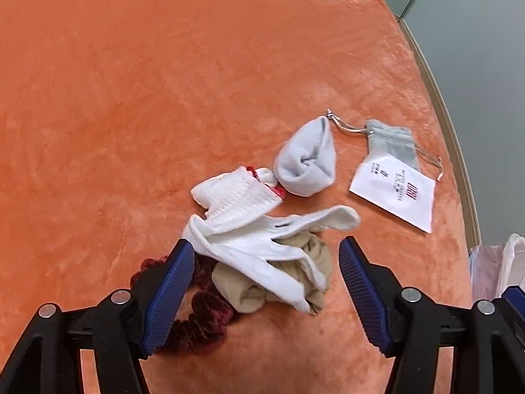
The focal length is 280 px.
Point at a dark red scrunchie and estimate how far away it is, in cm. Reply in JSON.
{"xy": [197, 320], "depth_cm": 15.9}
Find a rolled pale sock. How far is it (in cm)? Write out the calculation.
Pixel: (306, 164)
Edges: (294, 133), (322, 189)
Span in the image = sqrt((322 - 294)^2 + (189 - 133)^2) = 63 px
True span ≈ 4.7 cm
Depth = focal length * true span / span in the image = 280 * 4.7 / 63 = 20.9 cm
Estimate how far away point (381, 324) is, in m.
0.07
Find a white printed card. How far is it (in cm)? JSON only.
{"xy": [395, 193], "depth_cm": 25.6}
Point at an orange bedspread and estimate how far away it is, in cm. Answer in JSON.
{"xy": [129, 56], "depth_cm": 25.4}
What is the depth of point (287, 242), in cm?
17.9
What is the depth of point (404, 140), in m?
0.30
